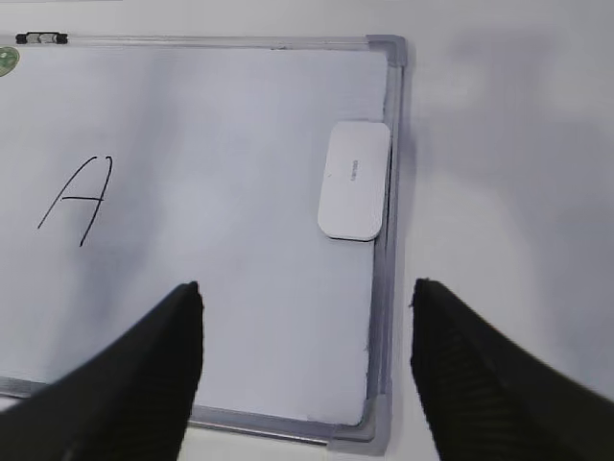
How far from the camera would you say the surface at (449, 425) is? A rough figure will do. Answer in a sentence. -> The range from the camera to the surface at (449, 425) is 4 inches.
I'd like the distance from the camera to the surface at (431, 333). A rough figure will do. Answer in a sentence. -> Relative to the camera, the surface at (431, 333) sits at a depth of 4 inches.
what is distance of the surface at (380, 118) to the camera
A rough figure will do. Answer in a sentence. -> The camera sees the surface at (380, 118) at a depth of 21 inches.
Checking: how far is the surface at (492, 198) from my camera right now? A rough figure will do. Answer in a sentence. -> The range from the camera to the surface at (492, 198) is 19 inches.
Hey, which is nearer the camera, the surface at (531, 25) or the surface at (410, 267)? Answer in a sentence. -> Of the surface at (531, 25) and the surface at (410, 267), the one in front from the camera's view is the surface at (410, 267).
how far away is the surface at (531, 25) from the surface at (431, 333)
A rough figure will do. Answer in a sentence. -> The surface at (431, 333) and the surface at (531, 25) sit about 22 inches from each other.
